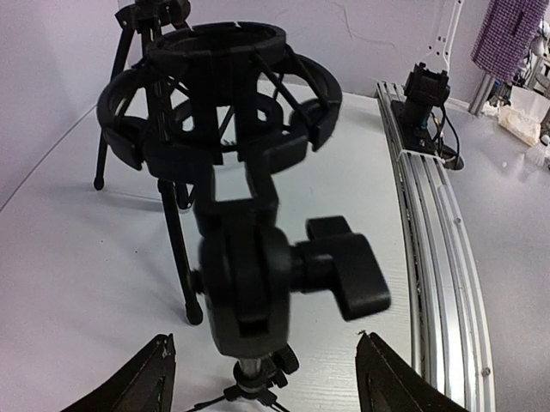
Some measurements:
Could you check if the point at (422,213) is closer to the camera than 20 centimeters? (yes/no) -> no
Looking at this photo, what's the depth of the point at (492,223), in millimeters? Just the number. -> 414
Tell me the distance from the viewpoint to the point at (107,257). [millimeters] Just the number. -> 358
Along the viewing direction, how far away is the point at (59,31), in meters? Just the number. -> 0.467
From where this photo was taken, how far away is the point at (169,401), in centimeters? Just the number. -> 8.3
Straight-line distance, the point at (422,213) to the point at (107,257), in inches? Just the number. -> 18.7
